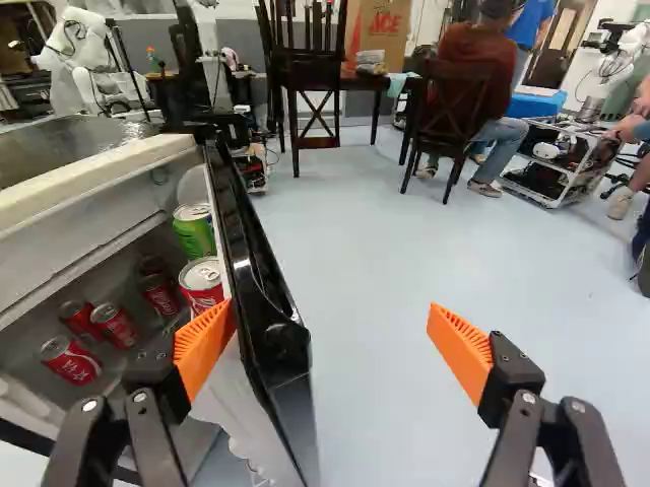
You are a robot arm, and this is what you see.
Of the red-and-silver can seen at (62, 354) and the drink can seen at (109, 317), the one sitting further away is the drink can.
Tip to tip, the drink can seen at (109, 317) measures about 0.108m.
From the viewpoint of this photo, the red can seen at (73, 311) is 0.479m away.
